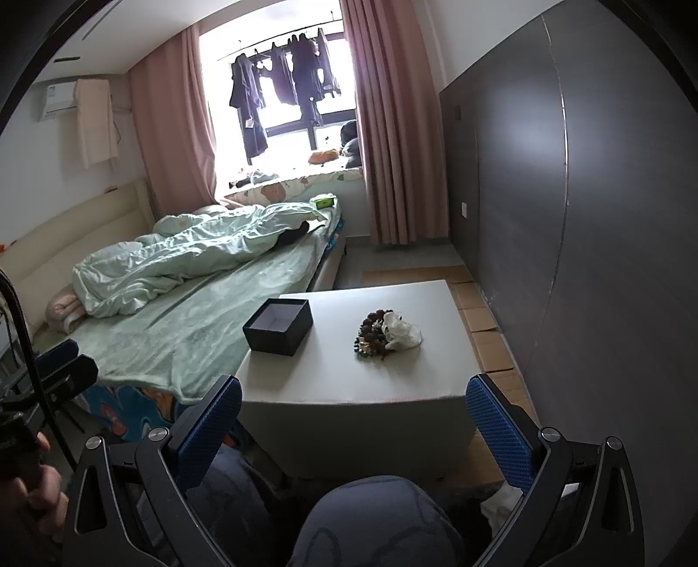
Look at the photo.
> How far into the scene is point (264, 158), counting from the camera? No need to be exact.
Point (264, 158) sits about 261 cm away.
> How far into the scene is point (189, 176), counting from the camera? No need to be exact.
Point (189, 176) sits about 179 cm away.
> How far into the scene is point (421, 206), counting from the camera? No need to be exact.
Point (421, 206) sits about 182 cm away.
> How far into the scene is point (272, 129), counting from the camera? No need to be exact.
Point (272, 129) sits about 245 cm away.
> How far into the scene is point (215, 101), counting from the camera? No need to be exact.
Point (215, 101) sits about 170 cm away.
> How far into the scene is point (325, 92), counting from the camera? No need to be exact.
Point (325, 92) sits about 176 cm away.
